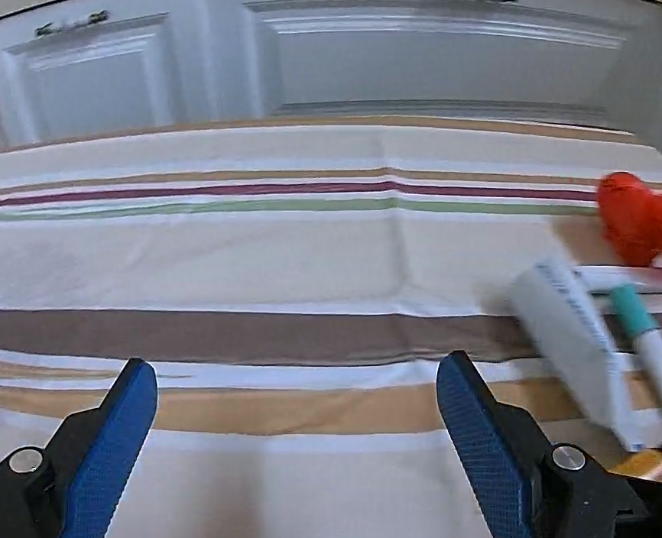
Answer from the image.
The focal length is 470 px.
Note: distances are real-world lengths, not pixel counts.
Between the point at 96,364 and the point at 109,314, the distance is 3.3 cm.
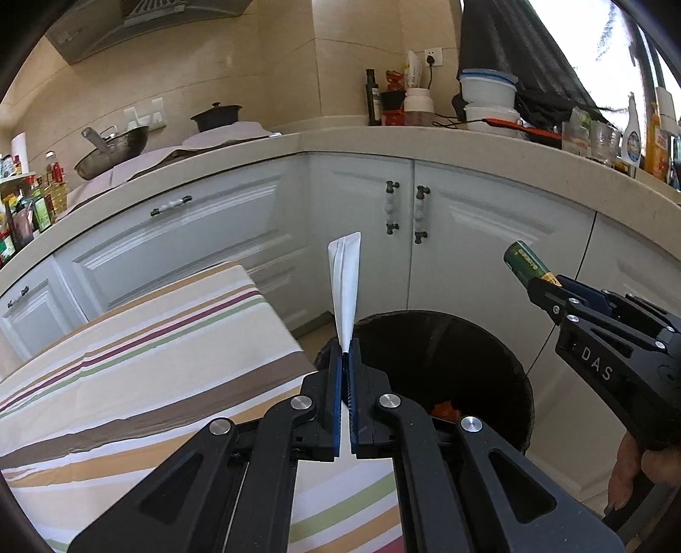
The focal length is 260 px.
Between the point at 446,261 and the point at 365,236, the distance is 24.3 cm.
